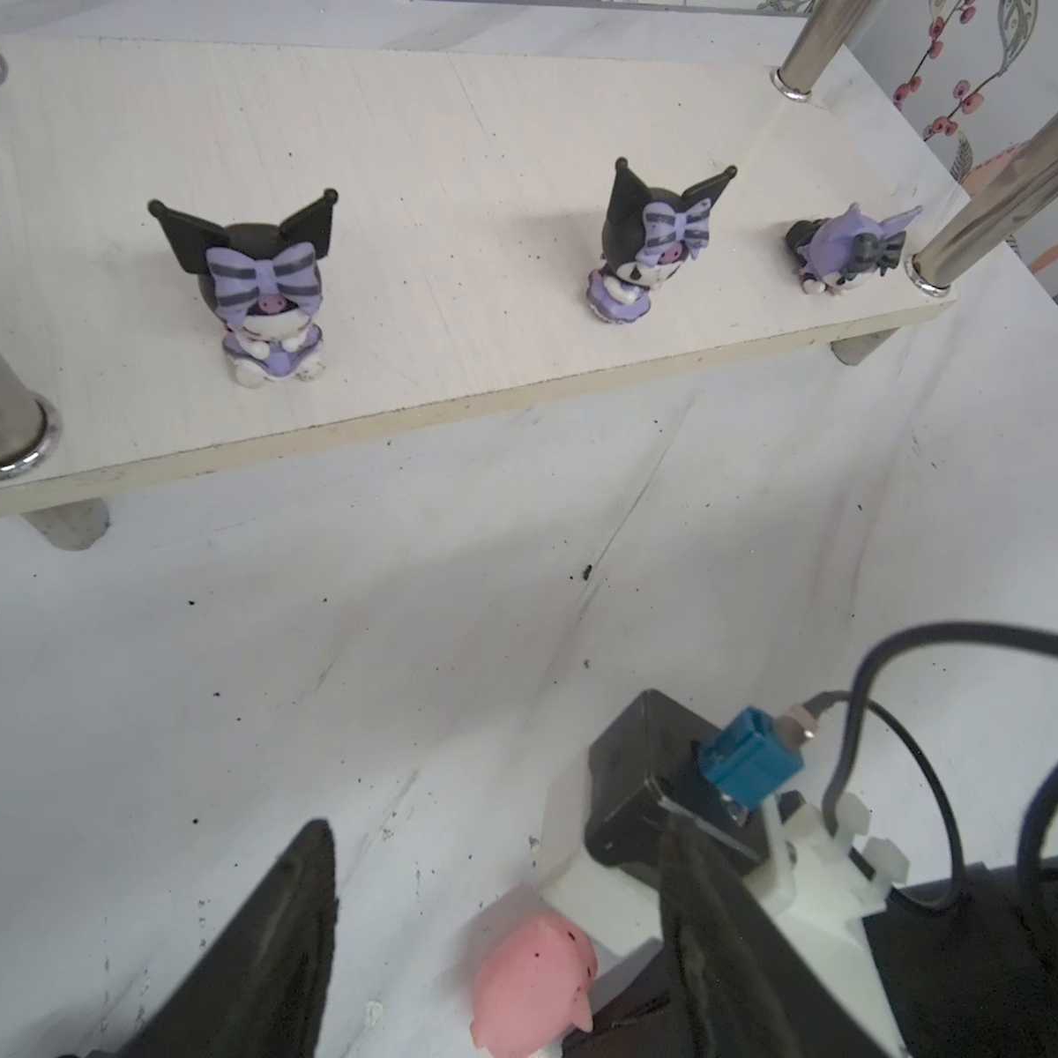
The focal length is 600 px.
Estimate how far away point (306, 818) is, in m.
0.221
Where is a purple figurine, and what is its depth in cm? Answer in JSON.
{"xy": [653, 222], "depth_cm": 22.0}
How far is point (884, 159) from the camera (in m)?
0.537
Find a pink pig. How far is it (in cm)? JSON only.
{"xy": [536, 975], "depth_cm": 19.7}
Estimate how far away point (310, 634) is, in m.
0.247
